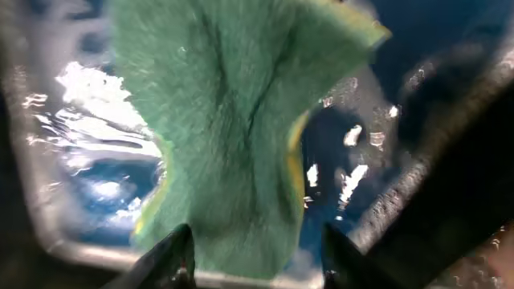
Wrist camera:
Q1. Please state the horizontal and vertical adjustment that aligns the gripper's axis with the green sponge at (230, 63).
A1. left 0.3 in and up 2.4 in

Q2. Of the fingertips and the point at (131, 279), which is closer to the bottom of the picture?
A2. the point at (131, 279)

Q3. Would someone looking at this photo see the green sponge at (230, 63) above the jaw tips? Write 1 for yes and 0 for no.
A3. 1

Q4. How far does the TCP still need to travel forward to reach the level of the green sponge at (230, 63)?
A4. 0.4 in

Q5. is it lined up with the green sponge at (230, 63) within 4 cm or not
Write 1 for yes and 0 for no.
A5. 0

